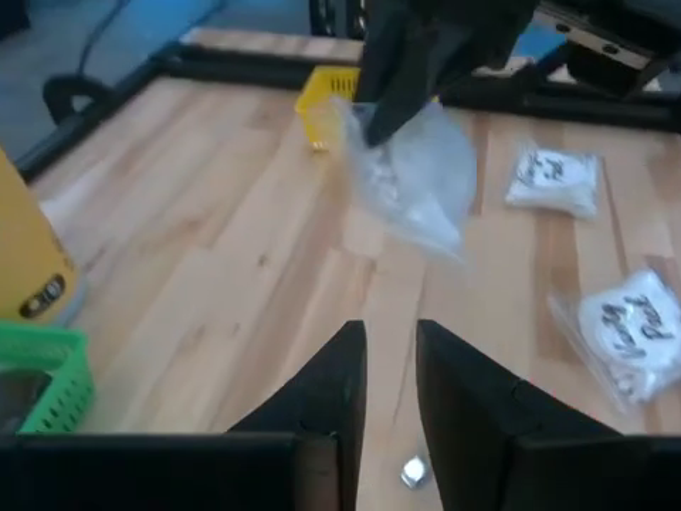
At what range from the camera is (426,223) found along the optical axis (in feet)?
0.662

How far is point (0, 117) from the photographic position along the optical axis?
2340 millimetres

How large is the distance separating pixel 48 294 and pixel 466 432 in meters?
0.375

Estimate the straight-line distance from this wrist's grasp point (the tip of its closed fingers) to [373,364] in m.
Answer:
0.243

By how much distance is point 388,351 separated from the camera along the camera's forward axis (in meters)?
0.352

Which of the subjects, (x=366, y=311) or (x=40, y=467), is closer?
(x=40, y=467)

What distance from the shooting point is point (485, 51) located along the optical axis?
194 mm

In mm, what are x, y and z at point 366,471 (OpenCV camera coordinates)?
(17, 138, 290)

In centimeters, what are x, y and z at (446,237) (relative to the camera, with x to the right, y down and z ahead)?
(4.6, -0.8, 20.0)

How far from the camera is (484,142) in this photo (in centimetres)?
55.2

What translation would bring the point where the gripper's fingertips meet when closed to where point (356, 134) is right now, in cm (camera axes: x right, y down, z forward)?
(-0.7, -7.0, 8.1)

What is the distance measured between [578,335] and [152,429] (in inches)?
12.72

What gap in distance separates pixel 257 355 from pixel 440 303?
0.507 feet

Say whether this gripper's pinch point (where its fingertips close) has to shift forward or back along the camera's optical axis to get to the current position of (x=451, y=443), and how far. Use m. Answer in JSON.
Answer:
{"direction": "back", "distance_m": 0.032}

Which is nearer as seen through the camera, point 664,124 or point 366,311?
point 366,311

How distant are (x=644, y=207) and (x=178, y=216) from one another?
477 mm

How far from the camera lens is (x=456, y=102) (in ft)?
1.993

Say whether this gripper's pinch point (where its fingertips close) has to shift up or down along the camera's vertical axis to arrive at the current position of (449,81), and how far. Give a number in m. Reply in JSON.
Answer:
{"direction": "up", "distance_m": 0.097}

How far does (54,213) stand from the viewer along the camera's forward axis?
0.482 m

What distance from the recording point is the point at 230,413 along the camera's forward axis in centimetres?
32.1

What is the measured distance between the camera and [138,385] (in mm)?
339

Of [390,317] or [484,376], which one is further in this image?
[390,317]

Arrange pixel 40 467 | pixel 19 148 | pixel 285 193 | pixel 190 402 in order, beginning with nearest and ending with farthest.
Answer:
pixel 40 467 → pixel 190 402 → pixel 285 193 → pixel 19 148

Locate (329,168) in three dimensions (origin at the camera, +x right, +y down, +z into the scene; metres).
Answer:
(-0.012, -0.099, 0.524)

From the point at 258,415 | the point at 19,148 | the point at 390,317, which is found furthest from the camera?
the point at 19,148

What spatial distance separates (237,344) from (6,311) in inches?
6.44

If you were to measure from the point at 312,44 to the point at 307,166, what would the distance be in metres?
0.343
